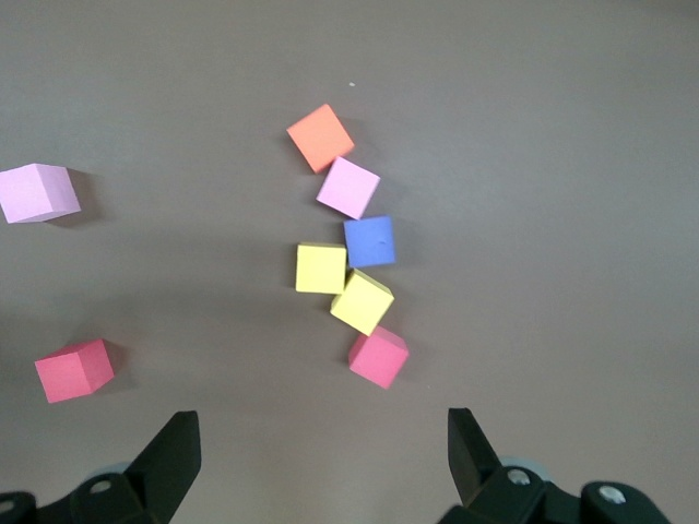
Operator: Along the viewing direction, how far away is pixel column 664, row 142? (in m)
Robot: 0.579 m
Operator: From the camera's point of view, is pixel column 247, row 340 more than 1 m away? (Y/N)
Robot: N
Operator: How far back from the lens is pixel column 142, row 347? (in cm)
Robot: 61.8 cm
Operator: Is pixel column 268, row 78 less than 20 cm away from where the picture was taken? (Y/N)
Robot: N
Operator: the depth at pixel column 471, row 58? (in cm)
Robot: 56.3 cm
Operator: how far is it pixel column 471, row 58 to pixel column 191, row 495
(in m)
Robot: 0.762 m
